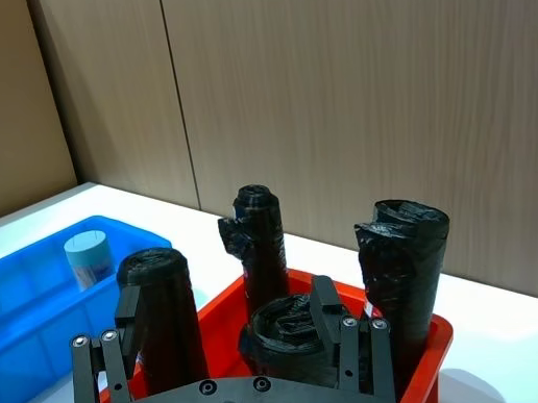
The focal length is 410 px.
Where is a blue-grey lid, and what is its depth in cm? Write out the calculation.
Location: (86, 248)
Edges: (66, 254), (108, 245)
Apparent size = sqrt((108 - 66)^2 + (254 - 245)^2) = 43 px
Real size ≈ 4.7 cm
Depth = focal length * real size / apparent size = 410 * 4.7 / 43 = 44.8 cm
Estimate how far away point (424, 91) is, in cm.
40.8
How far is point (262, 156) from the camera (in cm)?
58.7
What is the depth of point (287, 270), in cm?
35.8
